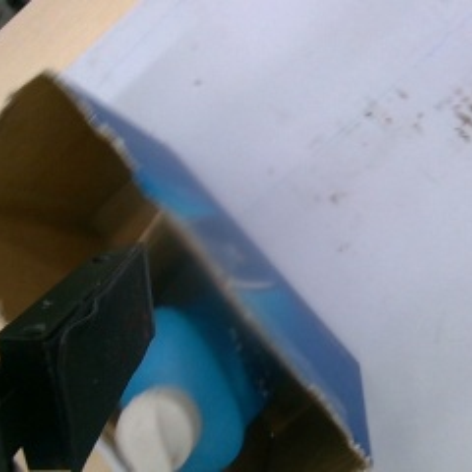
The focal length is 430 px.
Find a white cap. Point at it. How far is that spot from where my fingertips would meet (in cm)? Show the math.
Where the fingertips would meet: pixel (320, 264), depth ≈ 11.4 cm
White cap: pixel (160, 421), depth ≈ 16.7 cm
Forward = object depth - fingertip depth = 16.7 - 11.4 = 5.3 cm
Right of the fingertips ≈ -5.8 cm
Down from the fingertips ≈ 6.5 cm
Distance = √(forward² + right² + down²) = √(5.3² + (-5.8)² + 6.5²) = 10.2 cm
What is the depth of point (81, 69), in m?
0.39
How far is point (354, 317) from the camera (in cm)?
35.6
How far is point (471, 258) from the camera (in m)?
0.35
